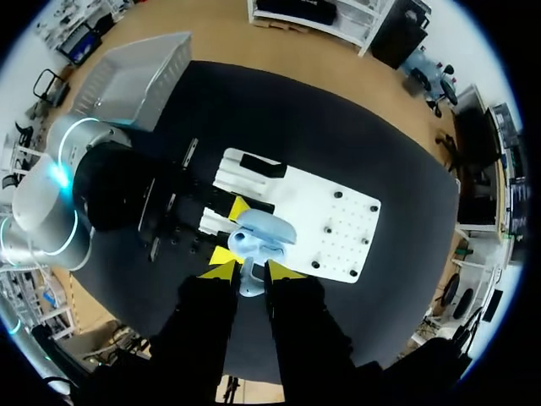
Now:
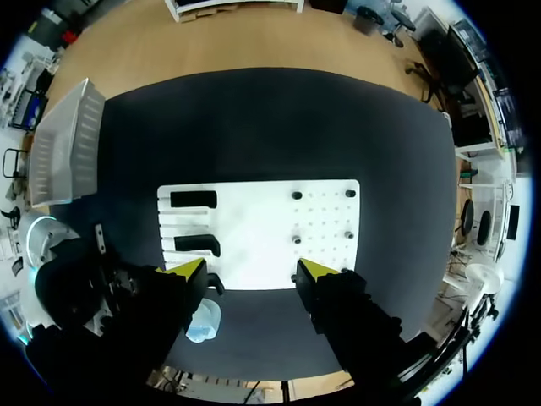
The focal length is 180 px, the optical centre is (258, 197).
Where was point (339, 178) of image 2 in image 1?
[369, 195]
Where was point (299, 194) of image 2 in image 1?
[340, 195]
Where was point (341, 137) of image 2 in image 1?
[377, 166]
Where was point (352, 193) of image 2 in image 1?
[375, 209]
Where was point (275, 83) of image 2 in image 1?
[342, 110]
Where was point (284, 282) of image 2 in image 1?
[304, 266]
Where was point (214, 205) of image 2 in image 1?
[281, 177]
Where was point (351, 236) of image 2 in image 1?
[366, 242]
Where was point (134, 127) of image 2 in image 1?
[218, 92]
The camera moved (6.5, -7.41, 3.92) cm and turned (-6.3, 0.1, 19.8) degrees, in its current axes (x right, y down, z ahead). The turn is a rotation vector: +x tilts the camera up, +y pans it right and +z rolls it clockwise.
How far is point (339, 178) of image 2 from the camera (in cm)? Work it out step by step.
In image 1: (369, 195)
Lens distortion: too large to triangulate
Depth by eye ≈ 23.7 cm
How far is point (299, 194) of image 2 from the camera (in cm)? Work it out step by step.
In image 1: (340, 195)
Lens distortion: too large to triangulate
Depth by eye ≈ 22.7 cm
